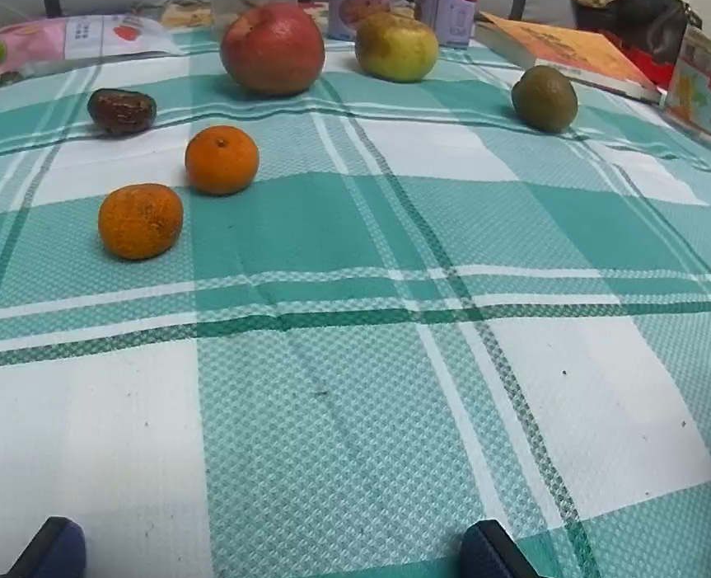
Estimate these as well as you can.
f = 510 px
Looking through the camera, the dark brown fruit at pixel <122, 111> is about 24.9 centimetres away.
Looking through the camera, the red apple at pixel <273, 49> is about 28.4 centimetres away.
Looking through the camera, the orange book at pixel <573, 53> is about 52.6 centimetres away.
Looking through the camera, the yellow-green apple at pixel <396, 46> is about 34.9 centimetres away.
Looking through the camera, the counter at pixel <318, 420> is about 13.3 centimetres away.
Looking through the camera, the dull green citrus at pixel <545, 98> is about 32.2 centimetres away.
